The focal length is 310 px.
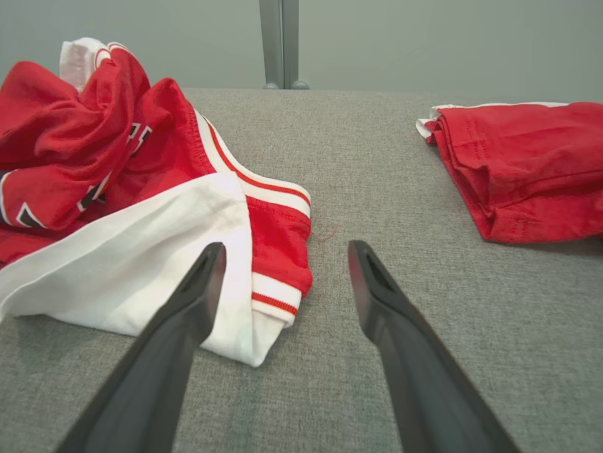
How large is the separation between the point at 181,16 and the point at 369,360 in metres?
0.67

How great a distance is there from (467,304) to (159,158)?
7.70 inches

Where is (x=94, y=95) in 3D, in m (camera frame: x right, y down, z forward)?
(-0.115, -0.073, 0.161)

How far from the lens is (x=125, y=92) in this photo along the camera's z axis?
0.16 m

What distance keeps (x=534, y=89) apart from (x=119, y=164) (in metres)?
0.75

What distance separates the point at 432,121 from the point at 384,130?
0.130 ft

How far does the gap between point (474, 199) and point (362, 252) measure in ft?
0.49

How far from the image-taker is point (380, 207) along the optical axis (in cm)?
20.7

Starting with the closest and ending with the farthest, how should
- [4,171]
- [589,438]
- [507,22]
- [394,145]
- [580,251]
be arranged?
[589,438] < [4,171] < [580,251] < [394,145] < [507,22]

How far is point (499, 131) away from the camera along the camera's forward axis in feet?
0.73

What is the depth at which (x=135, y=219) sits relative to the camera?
134 millimetres

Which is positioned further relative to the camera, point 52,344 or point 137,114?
point 137,114

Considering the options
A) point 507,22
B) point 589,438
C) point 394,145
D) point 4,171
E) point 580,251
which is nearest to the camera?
point 589,438

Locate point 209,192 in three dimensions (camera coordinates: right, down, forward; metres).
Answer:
(-0.046, -0.017, 0.151)

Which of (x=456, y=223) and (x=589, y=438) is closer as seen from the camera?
(x=589, y=438)

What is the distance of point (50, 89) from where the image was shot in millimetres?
169

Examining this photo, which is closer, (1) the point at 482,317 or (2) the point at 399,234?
(1) the point at 482,317

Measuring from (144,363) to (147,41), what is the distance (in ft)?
2.37

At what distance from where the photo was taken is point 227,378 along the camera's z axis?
13.6 cm

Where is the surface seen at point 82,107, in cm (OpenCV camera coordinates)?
(-11.8, -6.4, 15.6)

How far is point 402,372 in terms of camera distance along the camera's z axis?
0.221ft

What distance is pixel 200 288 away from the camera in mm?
81

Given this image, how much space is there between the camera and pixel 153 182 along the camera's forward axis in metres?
0.19
